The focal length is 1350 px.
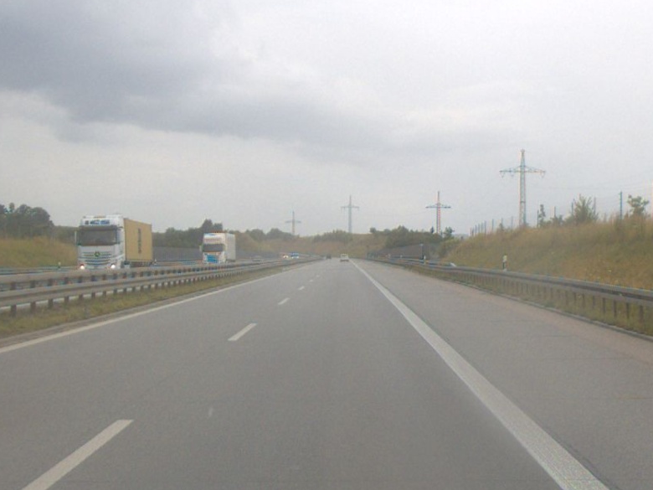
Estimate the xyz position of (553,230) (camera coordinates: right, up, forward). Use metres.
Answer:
(10.27, 0.62, 60.65)

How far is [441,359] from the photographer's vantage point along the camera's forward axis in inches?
777

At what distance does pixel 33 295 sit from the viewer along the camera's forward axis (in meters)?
32.0

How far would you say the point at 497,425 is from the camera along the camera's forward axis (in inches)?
482

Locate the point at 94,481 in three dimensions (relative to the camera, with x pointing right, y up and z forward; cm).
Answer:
(-157, -153, 923)

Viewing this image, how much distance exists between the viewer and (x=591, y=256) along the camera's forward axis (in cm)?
4749

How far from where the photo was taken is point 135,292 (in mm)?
49745

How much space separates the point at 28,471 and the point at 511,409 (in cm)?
535

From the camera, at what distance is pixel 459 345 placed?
22.5 m

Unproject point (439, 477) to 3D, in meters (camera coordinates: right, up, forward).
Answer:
(0.79, -1.54, 9.38)

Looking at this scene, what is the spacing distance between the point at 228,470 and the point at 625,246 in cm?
3517

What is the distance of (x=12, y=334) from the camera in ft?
89.6

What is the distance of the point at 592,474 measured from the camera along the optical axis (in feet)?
31.0

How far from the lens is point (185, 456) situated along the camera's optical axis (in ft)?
34.4
